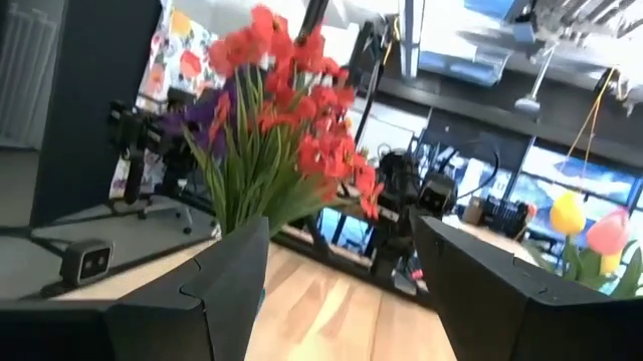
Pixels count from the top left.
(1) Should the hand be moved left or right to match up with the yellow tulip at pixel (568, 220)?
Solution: Right.
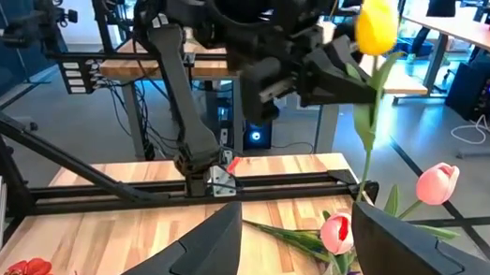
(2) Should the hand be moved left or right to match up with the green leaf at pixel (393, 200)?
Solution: Right.
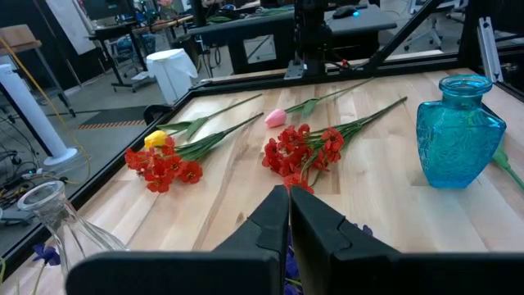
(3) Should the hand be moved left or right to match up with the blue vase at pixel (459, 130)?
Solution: Right.
